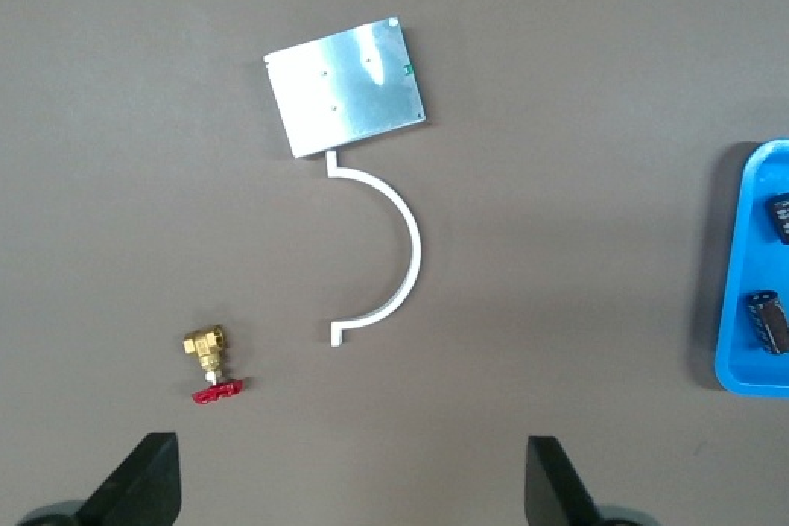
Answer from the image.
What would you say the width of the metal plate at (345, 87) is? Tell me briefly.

The breadth of the metal plate at (345, 87) is about 129 millimetres.

